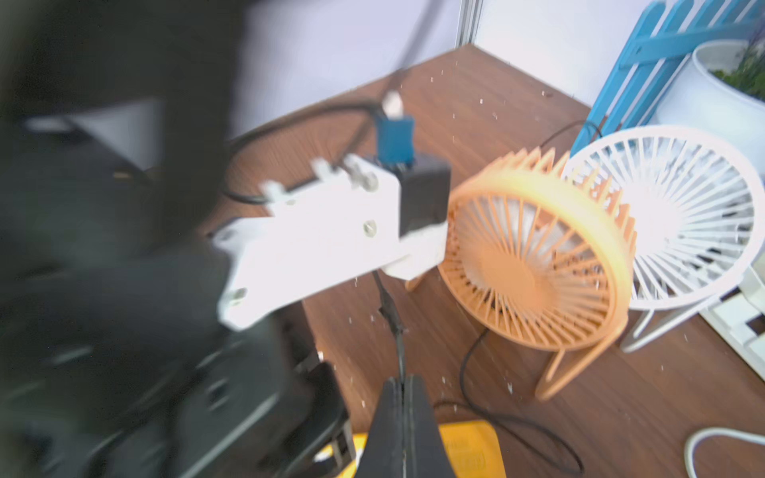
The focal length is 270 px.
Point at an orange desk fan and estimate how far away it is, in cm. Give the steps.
Position in the image: (535, 267)
Opposite edges: (479, 173), (616, 339)
Apparent size = √((616 − 479)² + (339 − 173)²) = 215 px
Real size ≈ 12.5 cm
Depth = focal length × real size / apparent size = 270 × 12.5 / 215 = 15.7 cm
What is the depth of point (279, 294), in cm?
8.2
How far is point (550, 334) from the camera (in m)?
0.19
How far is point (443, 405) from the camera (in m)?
0.21
